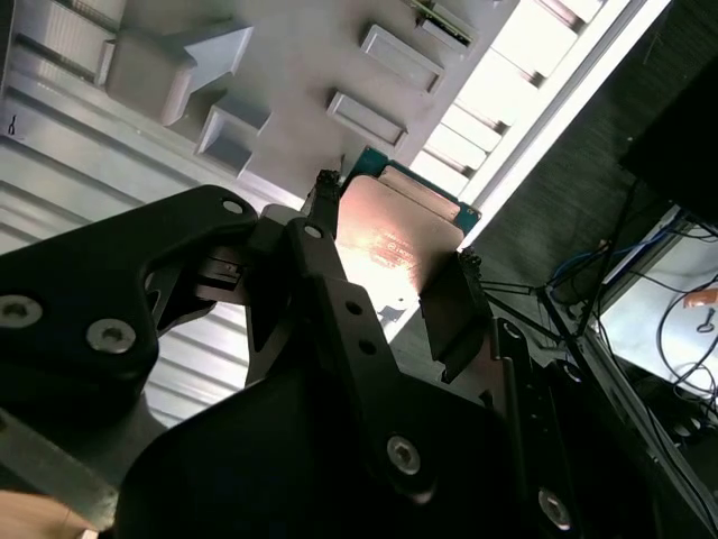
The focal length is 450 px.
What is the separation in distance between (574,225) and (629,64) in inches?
17.38

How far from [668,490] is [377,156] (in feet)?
0.350

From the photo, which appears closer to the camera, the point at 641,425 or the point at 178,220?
the point at 178,220

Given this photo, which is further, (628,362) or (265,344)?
(628,362)

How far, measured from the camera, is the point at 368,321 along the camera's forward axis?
8.4 cm

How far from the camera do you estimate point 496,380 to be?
0.097 meters

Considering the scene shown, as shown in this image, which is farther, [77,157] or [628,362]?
[628,362]

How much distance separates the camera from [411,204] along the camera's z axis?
13.9cm

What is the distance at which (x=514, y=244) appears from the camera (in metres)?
1.356

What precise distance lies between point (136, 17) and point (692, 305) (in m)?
1.525

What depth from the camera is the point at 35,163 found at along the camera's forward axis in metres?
0.347

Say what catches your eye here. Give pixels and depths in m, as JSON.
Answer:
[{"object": "chip", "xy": [394, 240], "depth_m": 0.146}]

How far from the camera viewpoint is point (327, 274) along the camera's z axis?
0.310 ft

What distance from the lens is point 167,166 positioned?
1.143 feet

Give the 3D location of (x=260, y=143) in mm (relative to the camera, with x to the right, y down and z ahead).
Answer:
(-72, -93, 331)

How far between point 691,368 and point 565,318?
1.474 feet

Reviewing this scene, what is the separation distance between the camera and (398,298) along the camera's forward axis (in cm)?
15.8

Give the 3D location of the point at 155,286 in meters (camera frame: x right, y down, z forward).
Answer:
(-0.039, 0.004, 0.086)
